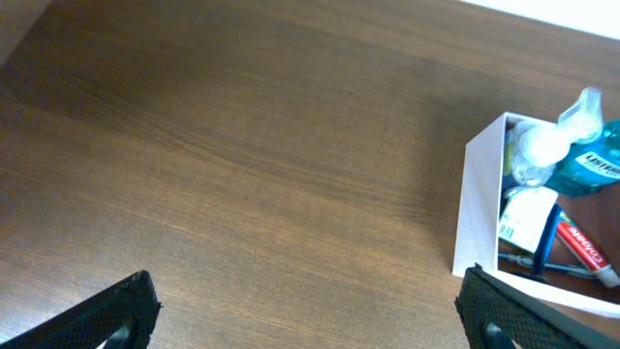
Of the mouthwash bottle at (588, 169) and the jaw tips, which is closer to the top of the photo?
the mouthwash bottle at (588, 169)
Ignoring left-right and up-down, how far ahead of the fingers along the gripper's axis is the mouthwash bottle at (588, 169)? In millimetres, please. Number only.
268
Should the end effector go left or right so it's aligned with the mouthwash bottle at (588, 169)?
right
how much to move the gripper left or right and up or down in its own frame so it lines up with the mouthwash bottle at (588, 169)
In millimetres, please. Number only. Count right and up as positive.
(333, -85)
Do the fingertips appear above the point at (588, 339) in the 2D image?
yes
